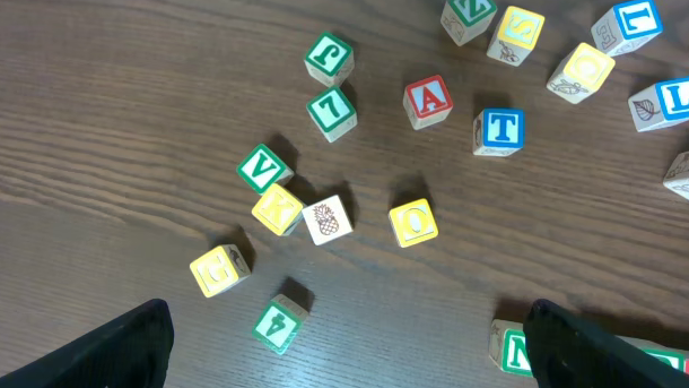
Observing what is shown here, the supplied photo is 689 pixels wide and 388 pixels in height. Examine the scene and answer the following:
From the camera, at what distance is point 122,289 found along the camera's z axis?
31.7 cm

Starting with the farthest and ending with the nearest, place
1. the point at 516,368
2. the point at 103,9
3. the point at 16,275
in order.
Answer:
1. the point at 103,9
2. the point at 16,275
3. the point at 516,368

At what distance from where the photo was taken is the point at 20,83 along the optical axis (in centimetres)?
34.8

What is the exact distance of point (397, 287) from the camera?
11.78 inches

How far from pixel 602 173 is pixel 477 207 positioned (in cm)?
10.6

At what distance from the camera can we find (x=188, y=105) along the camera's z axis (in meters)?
0.332

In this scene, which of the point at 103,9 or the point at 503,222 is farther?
the point at 103,9

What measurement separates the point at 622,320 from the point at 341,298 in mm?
221

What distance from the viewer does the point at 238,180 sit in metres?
0.320

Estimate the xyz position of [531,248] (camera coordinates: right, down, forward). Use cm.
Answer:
(15.1, 4.4, 29.5)

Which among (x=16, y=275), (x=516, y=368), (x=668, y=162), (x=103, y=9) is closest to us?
(x=516, y=368)

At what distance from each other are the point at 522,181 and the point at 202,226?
273mm

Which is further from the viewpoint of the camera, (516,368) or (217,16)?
(217,16)

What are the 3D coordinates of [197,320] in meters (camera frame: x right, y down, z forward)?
(-0.124, 0.107, 0.309)

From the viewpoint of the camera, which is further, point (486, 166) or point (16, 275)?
point (16, 275)

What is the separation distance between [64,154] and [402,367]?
1.161ft

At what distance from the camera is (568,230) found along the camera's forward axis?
11.58 inches

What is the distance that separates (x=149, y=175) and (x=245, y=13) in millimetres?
173

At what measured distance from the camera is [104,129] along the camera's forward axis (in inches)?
13.22

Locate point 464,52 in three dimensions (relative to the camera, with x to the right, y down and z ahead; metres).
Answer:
(0.105, -0.123, 0.317)

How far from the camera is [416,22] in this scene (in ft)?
1.063

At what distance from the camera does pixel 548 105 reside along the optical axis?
0.307 m

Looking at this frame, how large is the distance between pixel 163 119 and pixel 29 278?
0.184m
